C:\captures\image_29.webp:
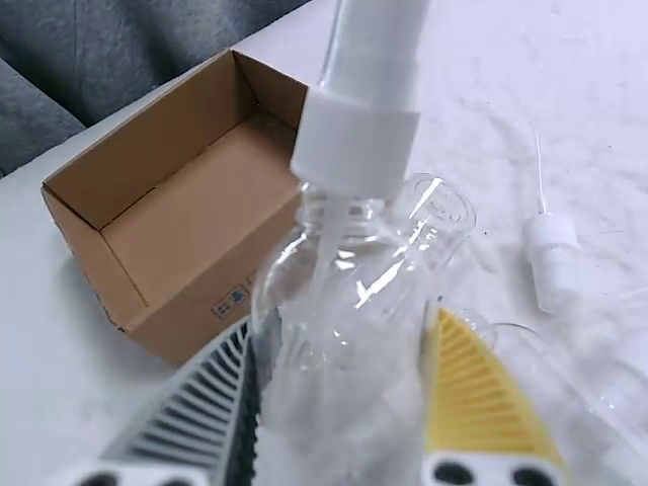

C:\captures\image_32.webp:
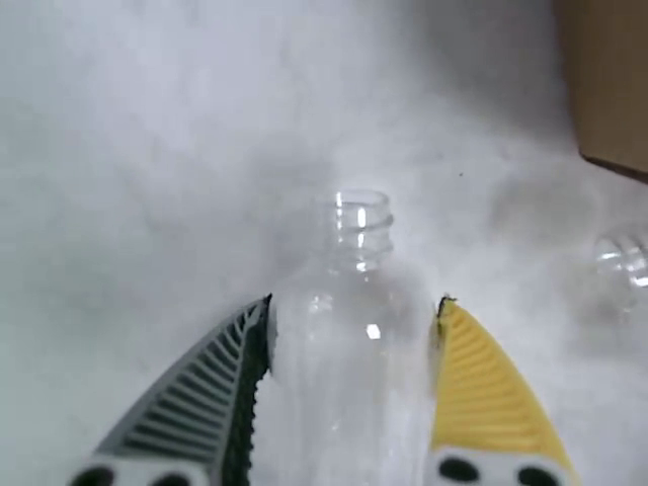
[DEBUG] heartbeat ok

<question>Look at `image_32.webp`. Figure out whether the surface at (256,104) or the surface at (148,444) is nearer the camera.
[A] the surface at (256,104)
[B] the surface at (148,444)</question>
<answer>B</answer>
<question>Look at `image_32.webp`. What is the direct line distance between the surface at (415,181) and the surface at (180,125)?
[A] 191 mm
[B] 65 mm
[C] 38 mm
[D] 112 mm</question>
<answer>B</answer>
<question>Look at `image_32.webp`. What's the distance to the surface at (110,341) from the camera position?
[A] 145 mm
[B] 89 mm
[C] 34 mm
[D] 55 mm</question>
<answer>A</answer>
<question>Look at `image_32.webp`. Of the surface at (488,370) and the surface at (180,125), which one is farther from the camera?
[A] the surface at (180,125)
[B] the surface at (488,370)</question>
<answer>A</answer>
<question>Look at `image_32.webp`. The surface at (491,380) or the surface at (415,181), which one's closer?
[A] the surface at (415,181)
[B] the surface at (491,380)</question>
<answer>B</answer>
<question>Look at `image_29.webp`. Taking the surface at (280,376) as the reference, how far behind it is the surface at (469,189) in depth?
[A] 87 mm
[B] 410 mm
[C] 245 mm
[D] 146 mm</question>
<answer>D</answer>
